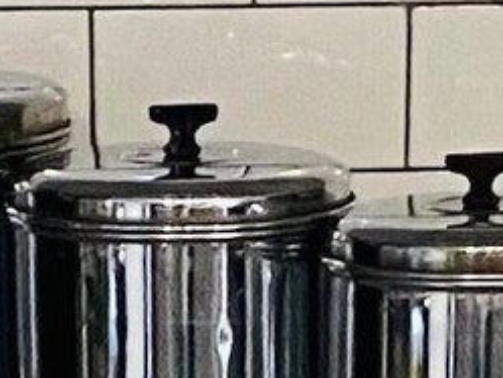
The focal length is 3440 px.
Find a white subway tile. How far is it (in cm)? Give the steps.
Pixel: (261, 77)
Edge pixels: (95, 61), (403, 89)
Span in the image = sqrt((403 - 95)^2 + (89 - 61)^2) = 309 px
Real span ≈ 14.9 cm
Distance from the camera = focal length * real span / span in the image = 3440 * 14.9 / 309 = 165.9 cm
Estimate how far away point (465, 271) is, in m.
1.436
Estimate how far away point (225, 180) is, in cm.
147.0
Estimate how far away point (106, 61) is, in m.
1.654
